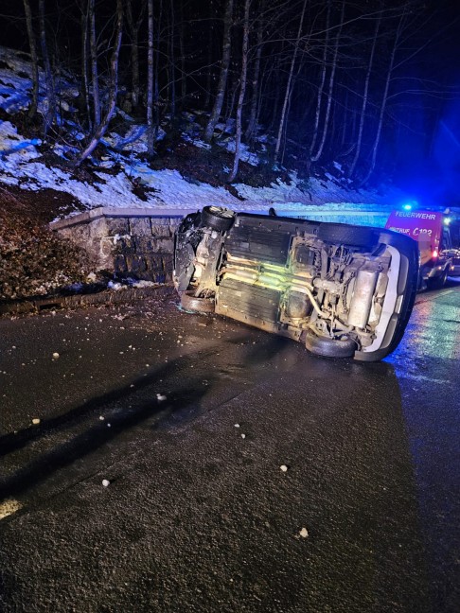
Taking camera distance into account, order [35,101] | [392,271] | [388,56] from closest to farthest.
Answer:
1. [392,271]
2. [35,101]
3. [388,56]

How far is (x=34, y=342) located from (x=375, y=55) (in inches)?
1102

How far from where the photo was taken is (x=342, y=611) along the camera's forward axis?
81.7 inches

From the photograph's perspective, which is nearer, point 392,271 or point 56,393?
point 56,393

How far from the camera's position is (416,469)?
330 cm

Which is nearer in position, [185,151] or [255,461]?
[255,461]

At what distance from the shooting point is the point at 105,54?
21.7 m

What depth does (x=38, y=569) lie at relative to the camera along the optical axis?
2.19 meters

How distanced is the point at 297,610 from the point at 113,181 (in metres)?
12.3

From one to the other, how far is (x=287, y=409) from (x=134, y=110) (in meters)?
17.5

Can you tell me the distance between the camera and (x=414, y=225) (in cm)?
1158

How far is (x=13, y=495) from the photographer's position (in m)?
2.73

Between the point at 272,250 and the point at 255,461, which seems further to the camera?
the point at 272,250

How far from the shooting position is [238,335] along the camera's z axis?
20.7 feet

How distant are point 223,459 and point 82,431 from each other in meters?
1.24

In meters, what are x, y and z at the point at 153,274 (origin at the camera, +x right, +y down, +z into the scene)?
(-1.65, -0.69, 8.94)

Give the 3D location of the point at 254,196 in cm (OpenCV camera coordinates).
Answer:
(99, -451, 1688)

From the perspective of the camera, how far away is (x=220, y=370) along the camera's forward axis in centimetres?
499

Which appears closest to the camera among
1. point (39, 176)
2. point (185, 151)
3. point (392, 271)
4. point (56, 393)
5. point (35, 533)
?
point (35, 533)

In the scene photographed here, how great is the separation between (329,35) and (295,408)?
76.4ft

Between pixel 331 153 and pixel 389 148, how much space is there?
10721 millimetres

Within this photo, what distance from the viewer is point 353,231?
5.15 meters

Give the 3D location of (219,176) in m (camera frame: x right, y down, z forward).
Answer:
(-0.44, -5.26, 16.66)
